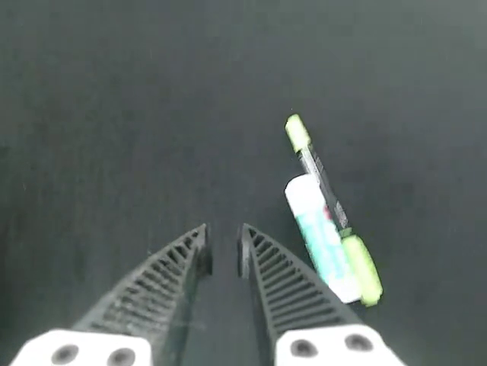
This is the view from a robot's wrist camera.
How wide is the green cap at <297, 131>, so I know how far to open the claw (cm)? 1.3 cm.
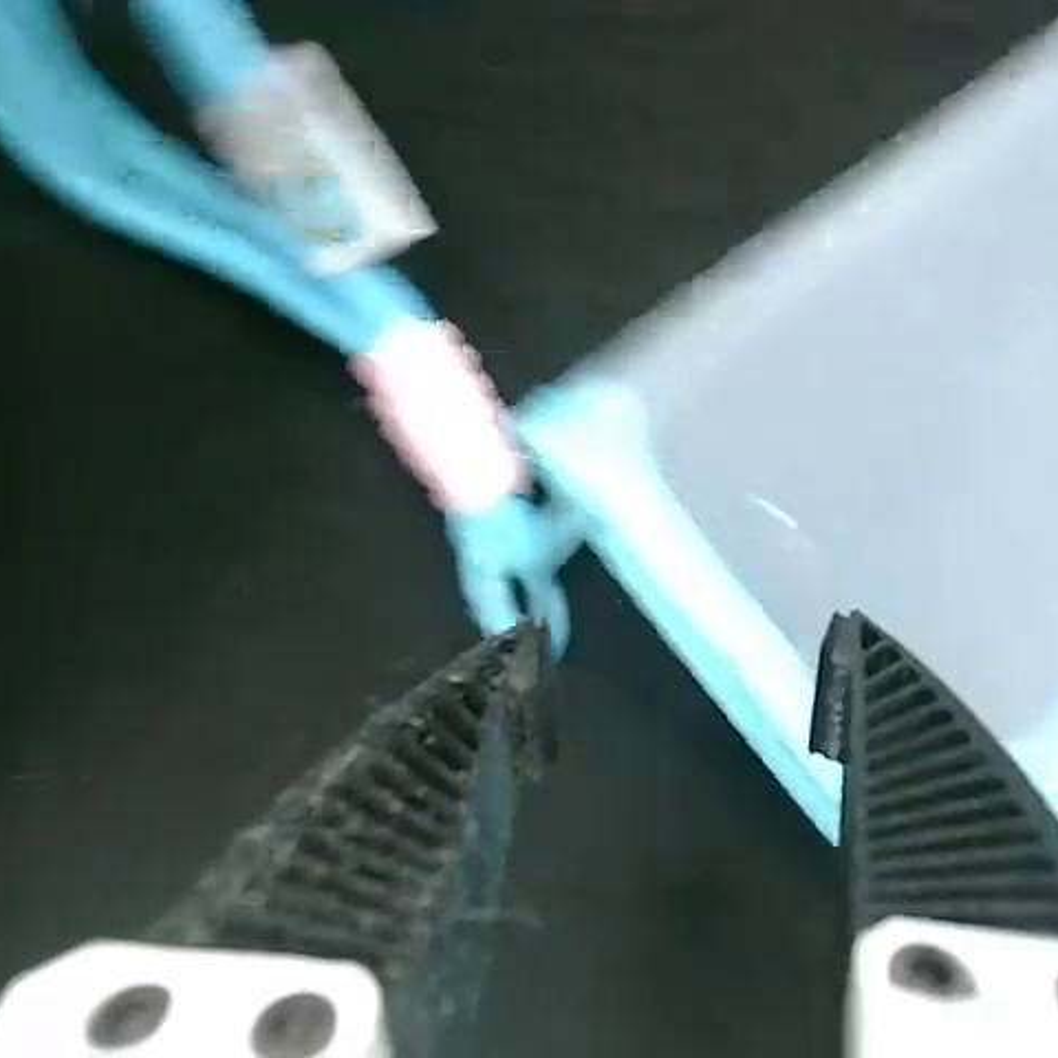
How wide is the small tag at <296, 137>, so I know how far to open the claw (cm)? 2.5 cm.
